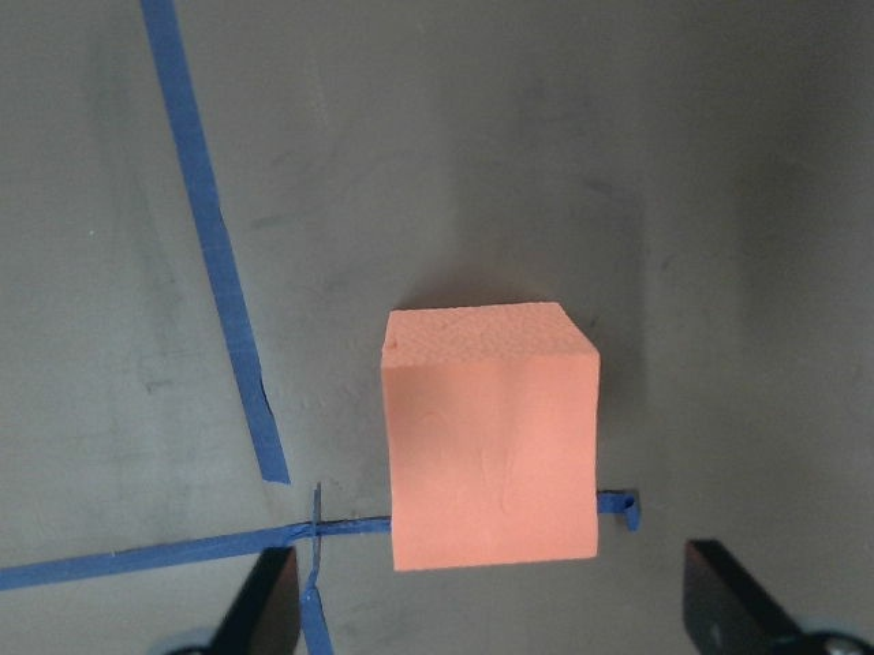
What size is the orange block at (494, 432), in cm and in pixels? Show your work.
Physical size ≈ 8.1 cm
Edge pixels: (487, 307), (502, 563)
Apparent size = √((502 − 487)² + (563 − 307)²) = 256 px
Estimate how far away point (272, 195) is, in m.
0.212
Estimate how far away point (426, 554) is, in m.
0.182
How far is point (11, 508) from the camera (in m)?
0.241
